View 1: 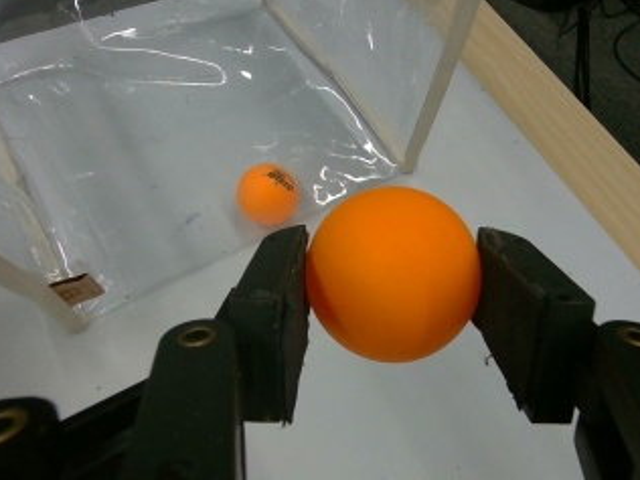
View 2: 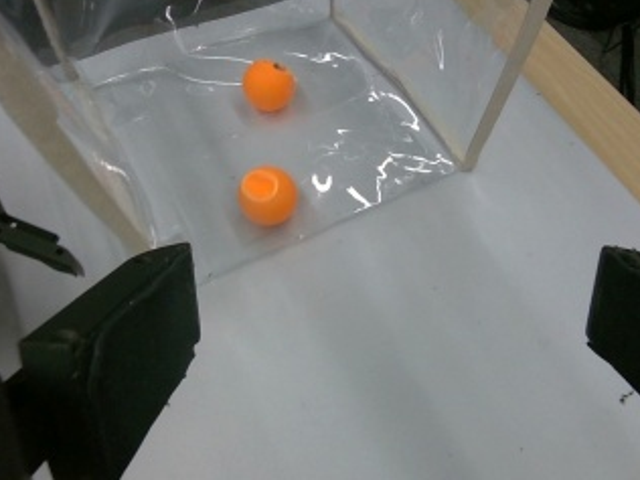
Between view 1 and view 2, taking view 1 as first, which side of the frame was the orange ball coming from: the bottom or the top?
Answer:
the bottom
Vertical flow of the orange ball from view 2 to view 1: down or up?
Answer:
down
